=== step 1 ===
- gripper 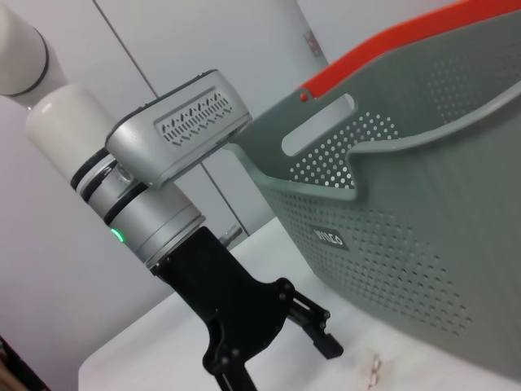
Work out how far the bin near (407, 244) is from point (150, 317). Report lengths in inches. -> 20.6
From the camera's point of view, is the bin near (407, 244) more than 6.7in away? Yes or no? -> yes
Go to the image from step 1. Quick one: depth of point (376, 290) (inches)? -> 16.0
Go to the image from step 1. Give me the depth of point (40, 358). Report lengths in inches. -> 29.9
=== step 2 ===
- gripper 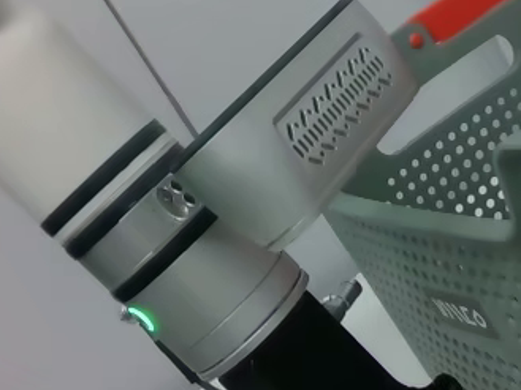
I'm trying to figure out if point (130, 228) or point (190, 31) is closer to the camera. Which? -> point (130, 228)
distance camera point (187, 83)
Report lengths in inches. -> 31.3
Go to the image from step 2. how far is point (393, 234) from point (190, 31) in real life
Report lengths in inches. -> 16.5
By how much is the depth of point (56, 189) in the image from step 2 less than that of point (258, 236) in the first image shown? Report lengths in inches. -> 17.4
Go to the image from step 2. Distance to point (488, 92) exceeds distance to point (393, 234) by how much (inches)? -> 7.0
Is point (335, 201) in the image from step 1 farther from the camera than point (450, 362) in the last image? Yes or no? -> no
